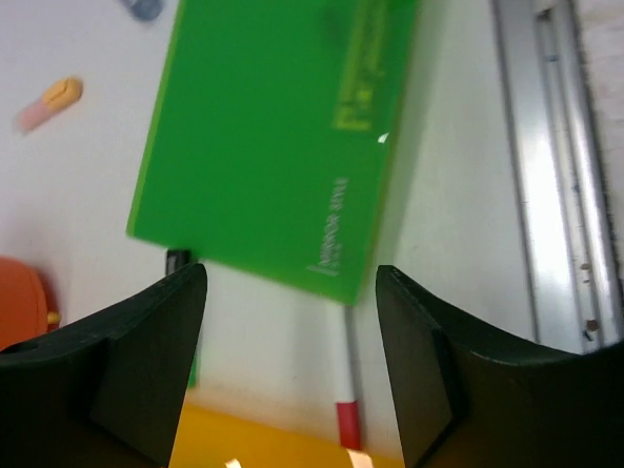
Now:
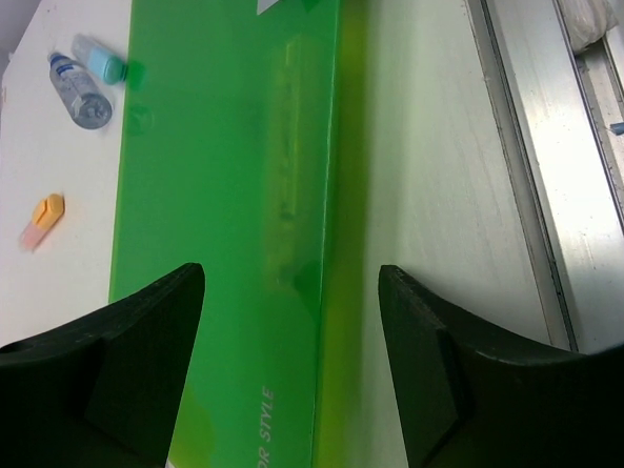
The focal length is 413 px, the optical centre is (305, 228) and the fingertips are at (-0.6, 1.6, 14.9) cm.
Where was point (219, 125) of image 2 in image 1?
[296, 26]
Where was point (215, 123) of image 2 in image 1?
[291, 24]
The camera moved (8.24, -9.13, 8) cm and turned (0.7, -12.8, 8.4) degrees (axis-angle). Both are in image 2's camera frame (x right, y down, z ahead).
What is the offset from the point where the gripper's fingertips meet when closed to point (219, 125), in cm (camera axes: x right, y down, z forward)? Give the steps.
Same point in image 1: (296, 26)
Lens distortion: small
Corrected for the turn = (296, 26) rotated by (-0.7, 12.8, -8.4) degrees = (359, 26)
Disparity in x = 359 - 219 = 140 px
Pixels from centre = 359 - 305 = 54 px
Depth = (focal length * move right - pixels from centre * move ahead) / disparity = (413 * 8.24 - 54 * 8) / 140 = (3403.12 - 432) / 140 = 2971.12 / 140 = 21.2 cm
Right of the camera = (x - centre x) * depth / focal length = (219 - 305) * 21.2 / 413 = -4.4 cm
Down from the camera = (y - centre y) * depth / focal length = (125 - 228) * 21.2 / 413 = -5.3 cm
Offset = (right, down, depth) - fingertips = (-4.4, -5.3, 21.2) - (-0.6, 1.6, 14.9) = (-3.8, -6.9, 6.3) cm
Would closing now pinch that exact spot? no
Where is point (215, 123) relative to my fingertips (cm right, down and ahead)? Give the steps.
Same point in image 1: (291, 24)
Lens distortion: small
Corrected for the turn = (291, 24) rotated by (-0.7, 12.8, -8.4) degrees = (354, 26)
Disparity in x = 354 - 215 = 139 px
Pixels from centre = 354 - 305 = 49 px
Depth = (focal length * move right - pixels from centre * move ahead) / disparity = (413 * 8.24 - 49 * 8) / 139 = (3403.12 - 392) / 139 = 3011.12 / 139 = 21.7 cm
Right of the camera = (x - centre x) * depth / focal length = (215 - 305) * 21.7 / 413 = -4.7 cm
Down from the camera = (y - centre y) * depth / focal length = (123 - 228) * 21.7 / 413 = -5.5 cm
Offset = (right, down, depth) - fingertips = (-4.7, -5.5, 21.7) - (-0.6, 1.6, 14.9) = (-4.1, -7.1, 6.8) cm
Would closing now pinch that exact spot? no
